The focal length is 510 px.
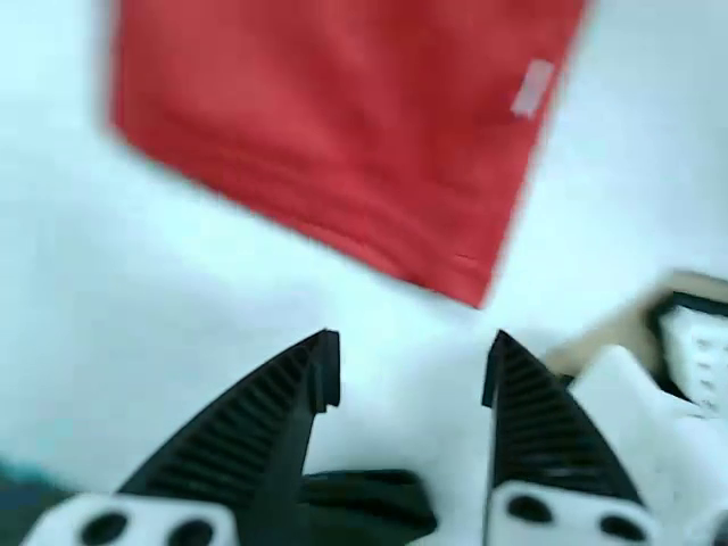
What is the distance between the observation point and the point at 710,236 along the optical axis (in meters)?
0.189

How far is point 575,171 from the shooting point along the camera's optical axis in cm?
18.7

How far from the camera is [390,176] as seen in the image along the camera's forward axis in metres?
0.196

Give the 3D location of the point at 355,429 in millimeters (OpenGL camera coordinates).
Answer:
(-4, -73, -240)

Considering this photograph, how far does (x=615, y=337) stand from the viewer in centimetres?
20.8

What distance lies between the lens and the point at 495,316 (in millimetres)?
212

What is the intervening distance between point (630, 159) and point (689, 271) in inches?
1.97

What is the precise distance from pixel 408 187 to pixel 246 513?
0.465 feet

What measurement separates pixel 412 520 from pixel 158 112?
0.211 meters

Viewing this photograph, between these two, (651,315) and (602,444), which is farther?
(651,315)

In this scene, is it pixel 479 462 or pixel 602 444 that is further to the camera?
pixel 479 462

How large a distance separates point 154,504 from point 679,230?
19.3cm

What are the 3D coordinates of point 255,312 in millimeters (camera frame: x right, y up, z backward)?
(-47, -17, -225)

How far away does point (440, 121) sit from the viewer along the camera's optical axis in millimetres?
187

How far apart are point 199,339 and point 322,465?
0.085m

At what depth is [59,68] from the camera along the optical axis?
0.194m

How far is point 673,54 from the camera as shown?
170 millimetres

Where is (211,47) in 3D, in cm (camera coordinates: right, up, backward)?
(-5.5, 8.2, -18.7)

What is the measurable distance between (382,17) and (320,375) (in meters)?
0.126

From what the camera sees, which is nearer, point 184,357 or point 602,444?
point 602,444

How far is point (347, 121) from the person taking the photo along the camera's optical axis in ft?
0.627
